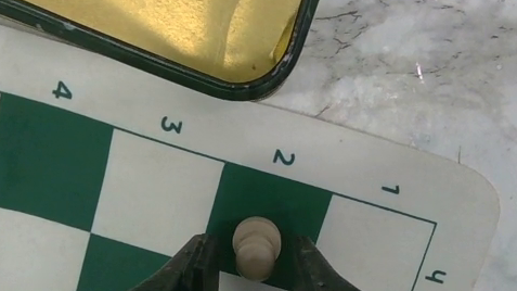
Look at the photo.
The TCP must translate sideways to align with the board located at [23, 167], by 7.6 centimeters to the left.
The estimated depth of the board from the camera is 15.4 centimeters.
